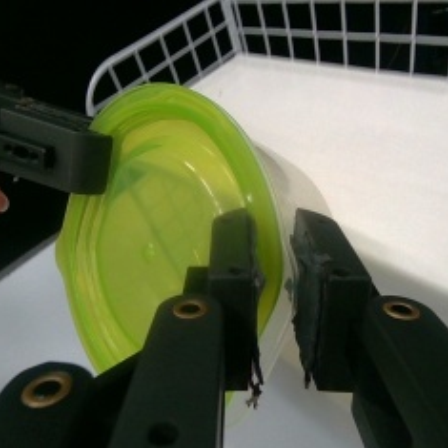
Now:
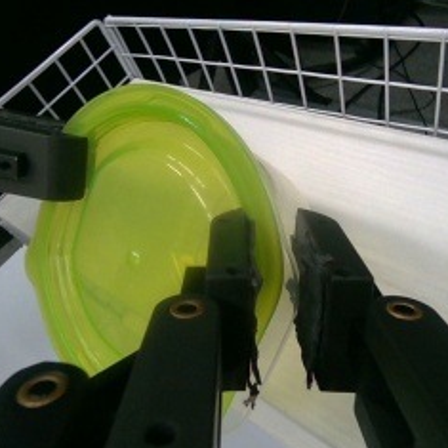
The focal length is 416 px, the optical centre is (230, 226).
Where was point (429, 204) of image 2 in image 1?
out of view
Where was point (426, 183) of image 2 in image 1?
out of view
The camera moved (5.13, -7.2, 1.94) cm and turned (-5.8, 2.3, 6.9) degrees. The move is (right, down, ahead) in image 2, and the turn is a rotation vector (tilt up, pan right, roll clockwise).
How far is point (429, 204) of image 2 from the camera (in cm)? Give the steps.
In image 1: out of view, so can't triangulate
Depth by eye ≈ 18.6 cm
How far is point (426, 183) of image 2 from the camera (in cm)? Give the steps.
In image 1: out of view, so can't triangulate
Depth by eye ≈ 19.4 cm
